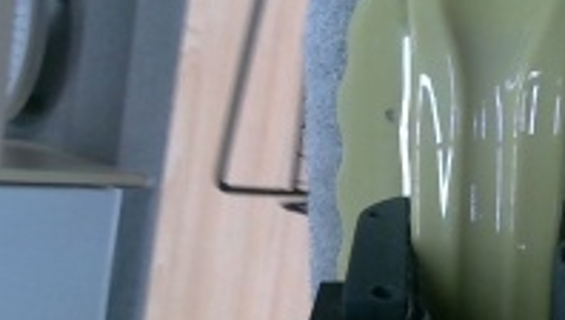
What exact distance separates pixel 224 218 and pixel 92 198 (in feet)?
3.644

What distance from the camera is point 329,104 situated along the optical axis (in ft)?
0.374

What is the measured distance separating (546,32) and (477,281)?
0.033m

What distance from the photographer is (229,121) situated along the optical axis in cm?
45.5

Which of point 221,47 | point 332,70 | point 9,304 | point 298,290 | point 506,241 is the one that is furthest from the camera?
point 9,304

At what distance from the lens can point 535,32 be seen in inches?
2.96

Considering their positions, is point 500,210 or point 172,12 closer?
point 500,210

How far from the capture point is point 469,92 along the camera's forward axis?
0.079 metres

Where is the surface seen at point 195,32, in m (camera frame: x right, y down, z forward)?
(-0.060, -0.092, 0.486)

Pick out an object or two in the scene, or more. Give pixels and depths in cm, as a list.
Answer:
- scrubber (517, 158): 7.6 cm

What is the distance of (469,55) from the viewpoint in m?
0.079

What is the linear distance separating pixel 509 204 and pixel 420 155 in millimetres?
13

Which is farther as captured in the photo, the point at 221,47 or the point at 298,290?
the point at 221,47

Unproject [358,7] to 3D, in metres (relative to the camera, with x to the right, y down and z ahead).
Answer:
(0.012, -0.024, 0.100)

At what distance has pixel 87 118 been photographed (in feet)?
5.981

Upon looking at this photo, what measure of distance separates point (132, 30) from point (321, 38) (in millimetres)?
1632

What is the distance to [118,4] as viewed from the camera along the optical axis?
1.731 metres

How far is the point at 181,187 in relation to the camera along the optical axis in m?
0.492
